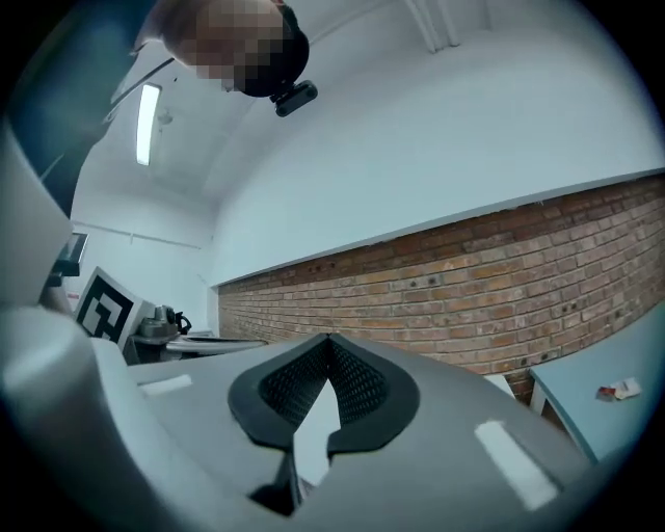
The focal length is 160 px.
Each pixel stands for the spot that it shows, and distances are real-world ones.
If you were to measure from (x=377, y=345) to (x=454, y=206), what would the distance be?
1.976 feet

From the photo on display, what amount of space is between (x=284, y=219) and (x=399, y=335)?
987mm

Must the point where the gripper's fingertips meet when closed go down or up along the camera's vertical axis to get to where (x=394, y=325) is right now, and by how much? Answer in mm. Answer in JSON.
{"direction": "down", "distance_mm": 241}

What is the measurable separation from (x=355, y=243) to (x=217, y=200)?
315.8 centimetres

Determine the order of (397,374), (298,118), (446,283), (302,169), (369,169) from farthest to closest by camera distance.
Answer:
(298,118) > (302,169) > (369,169) > (446,283) > (397,374)

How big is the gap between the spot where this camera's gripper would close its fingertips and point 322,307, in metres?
0.845

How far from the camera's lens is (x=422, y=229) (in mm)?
584

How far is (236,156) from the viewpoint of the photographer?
1.710 metres

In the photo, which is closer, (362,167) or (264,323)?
(362,167)

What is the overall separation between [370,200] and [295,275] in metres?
0.728

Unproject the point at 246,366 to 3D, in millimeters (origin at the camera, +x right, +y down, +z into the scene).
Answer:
(-42, 52, 63)

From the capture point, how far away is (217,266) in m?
1.995

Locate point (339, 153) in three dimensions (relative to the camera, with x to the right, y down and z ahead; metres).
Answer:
(0.042, -0.644, 0.822)

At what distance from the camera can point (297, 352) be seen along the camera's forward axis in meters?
0.081

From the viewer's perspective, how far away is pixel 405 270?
0.666 m

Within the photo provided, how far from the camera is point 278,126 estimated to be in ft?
4.627

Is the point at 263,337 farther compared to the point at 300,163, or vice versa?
the point at 263,337

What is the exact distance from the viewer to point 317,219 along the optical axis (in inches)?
33.50

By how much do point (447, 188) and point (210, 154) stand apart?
2655 millimetres

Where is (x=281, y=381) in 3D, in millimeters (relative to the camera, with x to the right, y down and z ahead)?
(-25, 60, 65)

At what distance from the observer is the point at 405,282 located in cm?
65.9

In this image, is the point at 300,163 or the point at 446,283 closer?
the point at 446,283

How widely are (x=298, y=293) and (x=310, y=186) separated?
0.718 meters

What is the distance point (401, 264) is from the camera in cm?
68.1

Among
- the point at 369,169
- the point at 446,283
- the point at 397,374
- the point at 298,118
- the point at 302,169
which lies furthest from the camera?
the point at 298,118

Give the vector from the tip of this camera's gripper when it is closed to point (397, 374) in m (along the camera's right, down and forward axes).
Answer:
(0.038, 0.000, -0.045)

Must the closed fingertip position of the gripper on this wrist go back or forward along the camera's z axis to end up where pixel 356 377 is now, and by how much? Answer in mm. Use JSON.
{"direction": "back", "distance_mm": 31}
